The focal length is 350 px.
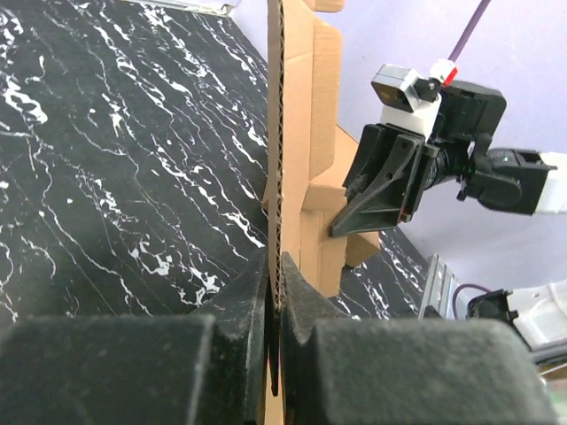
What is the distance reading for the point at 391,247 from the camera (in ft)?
2.235

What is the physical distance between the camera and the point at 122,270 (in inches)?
12.19

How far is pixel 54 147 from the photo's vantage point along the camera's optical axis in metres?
0.329

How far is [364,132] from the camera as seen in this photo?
0.371 metres

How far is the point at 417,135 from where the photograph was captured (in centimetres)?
34.4

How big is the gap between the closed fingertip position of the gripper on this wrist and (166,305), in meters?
0.207

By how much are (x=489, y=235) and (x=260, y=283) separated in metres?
0.788

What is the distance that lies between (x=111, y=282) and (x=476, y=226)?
72.9cm

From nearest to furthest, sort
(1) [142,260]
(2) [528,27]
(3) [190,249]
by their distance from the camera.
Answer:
(1) [142,260]
(3) [190,249]
(2) [528,27]

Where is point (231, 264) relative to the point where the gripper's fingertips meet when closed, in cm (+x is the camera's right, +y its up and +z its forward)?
(-5.0, -3.7, 24.6)

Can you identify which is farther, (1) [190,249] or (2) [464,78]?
(2) [464,78]

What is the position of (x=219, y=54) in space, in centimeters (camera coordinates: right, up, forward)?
(-10.8, 29.9, 64.4)

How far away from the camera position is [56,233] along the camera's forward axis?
0.289m

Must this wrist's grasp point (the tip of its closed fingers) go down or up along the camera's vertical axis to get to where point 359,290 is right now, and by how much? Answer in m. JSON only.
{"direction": "down", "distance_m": 0.098}

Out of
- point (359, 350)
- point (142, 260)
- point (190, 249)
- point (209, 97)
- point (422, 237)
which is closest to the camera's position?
point (359, 350)

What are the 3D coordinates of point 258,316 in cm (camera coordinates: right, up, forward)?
(-0.4, -2.4, 8.1)

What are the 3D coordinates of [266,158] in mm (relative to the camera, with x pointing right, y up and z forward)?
(-18, 92, 564)

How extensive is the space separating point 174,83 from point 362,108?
425mm

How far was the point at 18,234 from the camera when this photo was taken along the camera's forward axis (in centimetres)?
27.0

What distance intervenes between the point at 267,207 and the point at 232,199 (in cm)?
5.6

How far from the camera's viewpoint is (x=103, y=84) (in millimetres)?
414

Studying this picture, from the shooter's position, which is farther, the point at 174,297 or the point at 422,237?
the point at 422,237

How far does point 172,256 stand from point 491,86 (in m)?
0.652

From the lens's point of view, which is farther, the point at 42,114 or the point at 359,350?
the point at 42,114

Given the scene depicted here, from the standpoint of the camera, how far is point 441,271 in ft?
2.556

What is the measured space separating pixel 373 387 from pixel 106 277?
311 millimetres

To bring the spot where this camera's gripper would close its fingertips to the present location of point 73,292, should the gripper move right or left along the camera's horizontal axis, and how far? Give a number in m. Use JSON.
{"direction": "left", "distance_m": 0.160}
